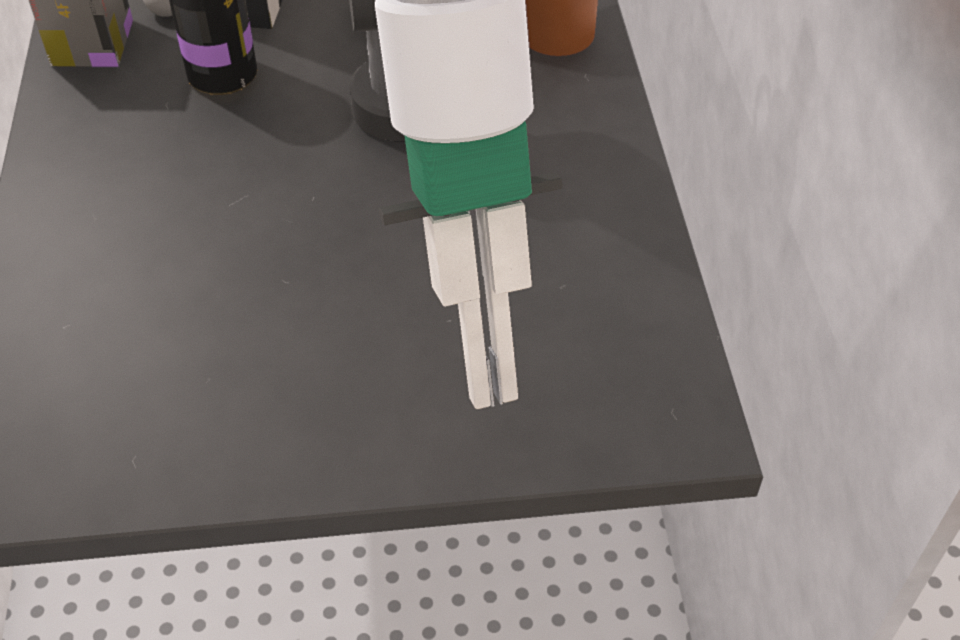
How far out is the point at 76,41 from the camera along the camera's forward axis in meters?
1.116

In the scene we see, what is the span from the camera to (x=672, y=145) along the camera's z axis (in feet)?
5.402

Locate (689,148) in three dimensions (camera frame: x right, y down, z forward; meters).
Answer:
(0.273, -0.224, 1.557)

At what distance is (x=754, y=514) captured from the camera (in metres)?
1.397

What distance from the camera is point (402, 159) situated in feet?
3.466

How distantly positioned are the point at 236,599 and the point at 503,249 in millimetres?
1371

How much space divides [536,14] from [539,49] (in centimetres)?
3.9

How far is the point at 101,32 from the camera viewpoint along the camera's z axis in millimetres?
1108

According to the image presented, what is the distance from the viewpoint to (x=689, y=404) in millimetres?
886

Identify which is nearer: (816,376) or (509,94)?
(509,94)

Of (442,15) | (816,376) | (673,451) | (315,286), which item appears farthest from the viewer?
(816,376)

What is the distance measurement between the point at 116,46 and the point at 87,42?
0.027 m

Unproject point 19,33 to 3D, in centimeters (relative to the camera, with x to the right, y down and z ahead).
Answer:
(-81.5, -50.7, 211.0)

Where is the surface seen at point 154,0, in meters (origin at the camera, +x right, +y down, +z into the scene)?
(-0.317, -0.311, 1.160)

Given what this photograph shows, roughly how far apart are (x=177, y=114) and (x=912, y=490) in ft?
2.352

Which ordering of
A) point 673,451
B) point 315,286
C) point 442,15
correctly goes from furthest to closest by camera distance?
1. point 315,286
2. point 673,451
3. point 442,15

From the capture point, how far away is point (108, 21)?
43.61 inches

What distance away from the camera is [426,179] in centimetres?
54.7

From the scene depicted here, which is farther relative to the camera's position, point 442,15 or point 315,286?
point 315,286

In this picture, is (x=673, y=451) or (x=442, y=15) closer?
(x=442, y=15)

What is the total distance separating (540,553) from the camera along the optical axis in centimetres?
186.7

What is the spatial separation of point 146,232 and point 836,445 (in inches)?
25.63

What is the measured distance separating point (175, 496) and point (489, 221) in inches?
14.95
